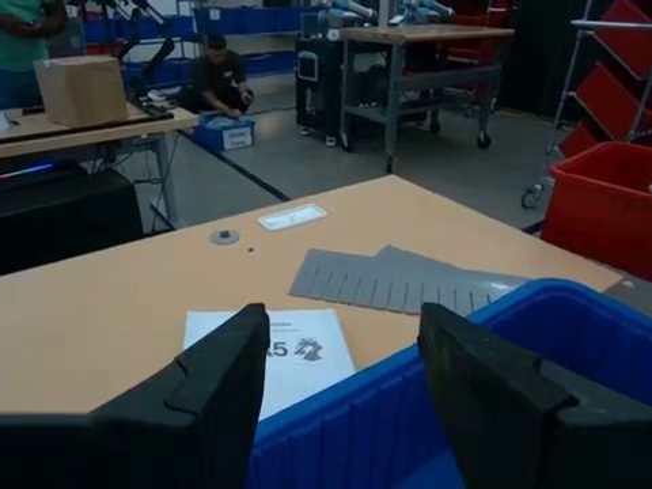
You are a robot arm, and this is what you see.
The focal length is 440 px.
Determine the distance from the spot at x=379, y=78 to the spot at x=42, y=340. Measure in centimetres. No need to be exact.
346
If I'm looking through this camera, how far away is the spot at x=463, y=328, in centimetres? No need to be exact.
9
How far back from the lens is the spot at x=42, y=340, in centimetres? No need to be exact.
74
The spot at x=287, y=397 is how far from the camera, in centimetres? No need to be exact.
63
